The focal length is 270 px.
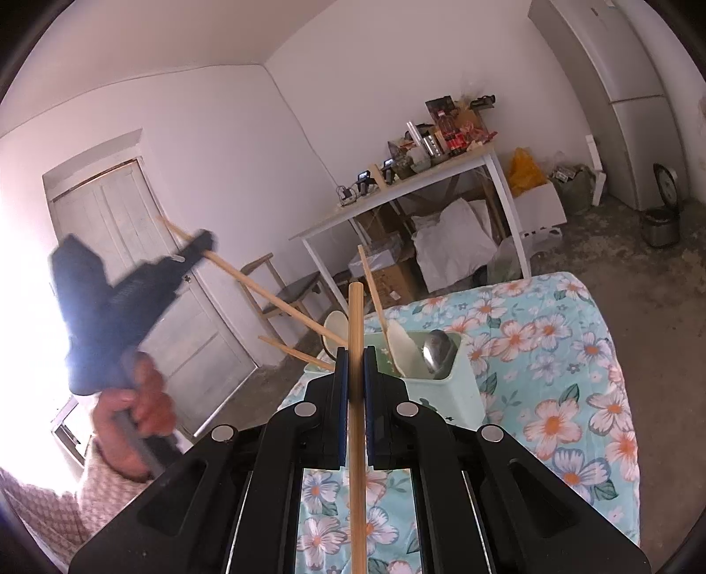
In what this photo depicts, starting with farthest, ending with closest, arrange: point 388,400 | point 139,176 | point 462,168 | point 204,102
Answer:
point 204,102 > point 139,176 > point 462,168 > point 388,400

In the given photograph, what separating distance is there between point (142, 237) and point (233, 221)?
0.69 m

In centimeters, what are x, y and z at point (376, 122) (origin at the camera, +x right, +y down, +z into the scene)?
(14.4, -146.6, 204.3)

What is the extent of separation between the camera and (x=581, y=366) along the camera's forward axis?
234 millimetres

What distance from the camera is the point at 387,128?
2.03 meters

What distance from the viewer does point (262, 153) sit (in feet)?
6.69

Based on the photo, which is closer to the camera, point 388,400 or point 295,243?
point 388,400

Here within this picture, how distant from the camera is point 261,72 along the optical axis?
2.08 m

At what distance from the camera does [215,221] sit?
1673mm

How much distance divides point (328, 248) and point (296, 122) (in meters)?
1.42

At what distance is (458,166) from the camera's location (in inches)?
36.98

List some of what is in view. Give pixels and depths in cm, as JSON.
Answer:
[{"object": "floral counter", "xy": [569, 398], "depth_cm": 21.6}, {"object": "basket", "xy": [445, 393], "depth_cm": 21.5}]

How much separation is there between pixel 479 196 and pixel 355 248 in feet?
4.37

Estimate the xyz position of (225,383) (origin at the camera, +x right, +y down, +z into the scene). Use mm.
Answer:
(-967, 662, 1698)

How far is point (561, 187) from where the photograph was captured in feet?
4.47

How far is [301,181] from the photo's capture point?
2331 millimetres

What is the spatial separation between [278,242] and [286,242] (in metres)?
0.08

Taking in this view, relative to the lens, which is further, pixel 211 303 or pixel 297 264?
pixel 297 264
